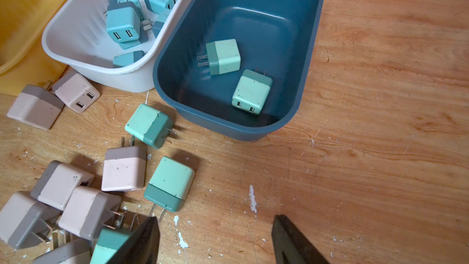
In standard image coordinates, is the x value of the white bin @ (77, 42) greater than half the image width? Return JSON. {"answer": "no"}
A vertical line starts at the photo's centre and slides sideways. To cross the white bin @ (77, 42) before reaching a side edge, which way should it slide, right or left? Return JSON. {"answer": "left"}
